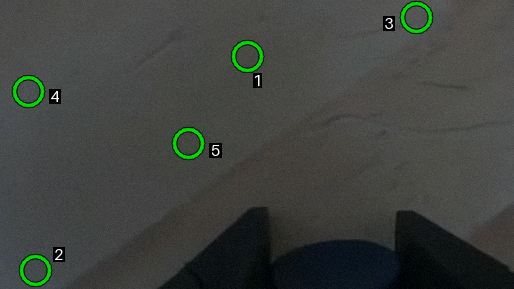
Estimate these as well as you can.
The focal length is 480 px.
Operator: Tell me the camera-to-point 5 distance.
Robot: I'd estimate 11.4 cm.
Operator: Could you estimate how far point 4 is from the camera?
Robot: 11.0 cm.
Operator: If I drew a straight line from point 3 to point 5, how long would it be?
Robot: Looks like 6.2 cm.
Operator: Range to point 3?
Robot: About 10.9 cm from the camera.
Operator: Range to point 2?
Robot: Estimated at 12.0 cm.
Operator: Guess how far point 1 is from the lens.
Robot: Roughly 11.0 cm from the viewpoint.
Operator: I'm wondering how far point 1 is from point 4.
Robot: The distance is about 5.0 cm.
